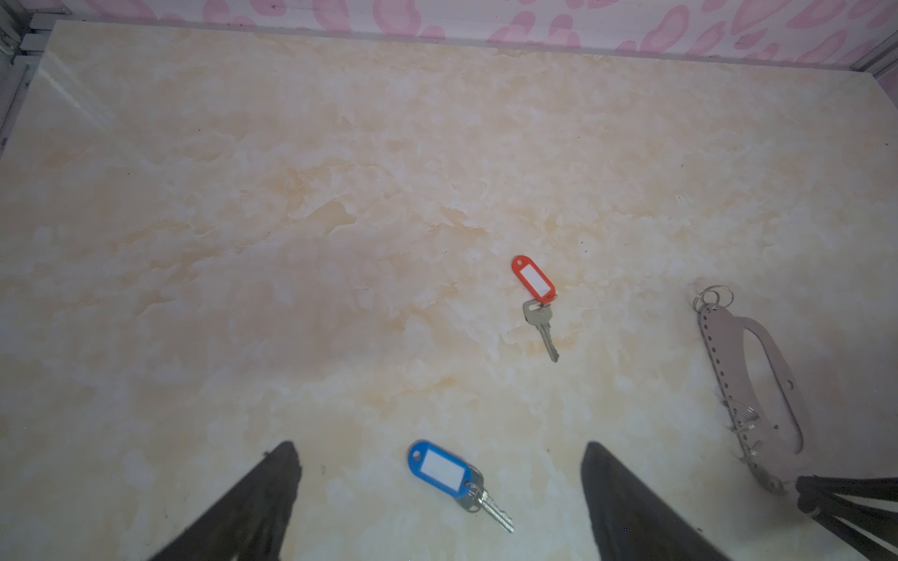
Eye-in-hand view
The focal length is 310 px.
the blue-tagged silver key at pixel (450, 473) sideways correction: Right: 1.2 cm.
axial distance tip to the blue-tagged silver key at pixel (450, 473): 8.2 cm.
